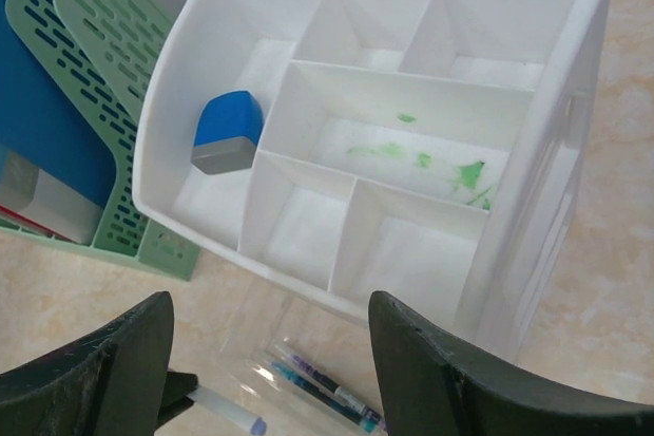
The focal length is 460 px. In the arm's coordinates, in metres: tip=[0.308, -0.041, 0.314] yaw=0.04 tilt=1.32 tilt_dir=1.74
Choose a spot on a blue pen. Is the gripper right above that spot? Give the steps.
Blue pen: at (284, 370)
Where the gripper would land: (432, 389)
Gap right in the picture ≈ -0.142 m
Gap up in the picture ≈ 0.025 m
Picture right, in the arm's axes = (cos(yaw), sin(yaw)) = (cos(0.04), sin(0.04)) = (0.999, 0.040)
Picture up, in the arm's axes = (-sin(yaw), cos(yaw)) = (-0.040, 0.999)
Move = gap right · picture right + gap up · picture up = -0.142 · (0.999, 0.040) + 0.025 · (-0.040, 0.999) = (-0.143, 0.019) m
Goal = tip + move = (0.308, -0.041) + (-0.143, 0.019) = (0.165, -0.022) m
Length of the move = √((-0.143)² + 0.019²) = 0.144 m
Lined up (within 0.02 m)? 0.144 ≥ 0.02, so no
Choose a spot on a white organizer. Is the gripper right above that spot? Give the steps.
White organizer: at (421, 81)
Where the gripper would land: (432, 389)
Gap right in the picture ≈ 0.053 m (measured parallel to the ground, though from here the point appears left of the landing spot)
Gap up in the picture ≈ 0.109 m
Picture right, in the arm's axes = (cos(yaw), sin(yaw)) = (cos(0.04), sin(0.04)) = (0.999, 0.040)
Picture up, in the arm's axes = (-sin(yaw), cos(yaw)) = (-0.040, 0.999)
Move = gap right · picture right + gap up · picture up = 0.053 · (0.999, 0.040) + 0.109 · (-0.040, 0.999) = (0.049, 0.111) m
Goal = tip + move = (0.308, -0.041) + (0.049, 0.111) = (0.357, 0.070) m
Length of the move = √(0.049² + 0.111²) = 0.121 m
Lined up (within 0.02 m)? 0.121 ≥ 0.02, so no
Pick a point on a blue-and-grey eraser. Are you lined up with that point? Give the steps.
Blue-and-grey eraser: at (231, 119)
Where the gripper would land: (432, 389)
Gap right in the picture ≈ -0.070 m
Gap up in the picture ≈ 0.152 m
Picture right, in the arm's axes = (cos(yaw), sin(yaw)) = (cos(0.04), sin(0.04)) = (0.999, 0.040)
Picture up, in the arm's axes = (-sin(yaw), cos(yaw)) = (-0.040, 0.999)
Move = gap right · picture right + gap up · picture up = -0.070 · (0.999, 0.040) + 0.152 · (-0.040, 0.999) = (-0.076, 0.149) m
Goal = tip + move = (0.308, -0.041) + (-0.076, 0.149) = (0.232, 0.108) m
Length of the move = √((-0.076)² + 0.149²) = 0.167 m
Lined up (within 0.02 m)? 0.167 ≥ 0.02, so no
